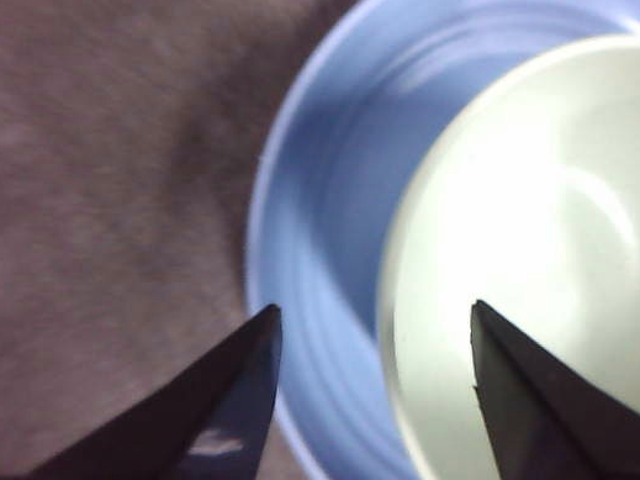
How far forward is the blue plate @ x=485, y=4, measured from the fingertips along where the gripper points (cm)? Digits only.
Answer:
8.3
In the gripper's own frame, what's the up/down move from the current aim to the blue plate (cm)? Digits only. Positive means up.
Answer:
+6.2
Sideways adjustment for the blue plate (cm)? Digits only. Count right as positive.
Answer:
+3.3
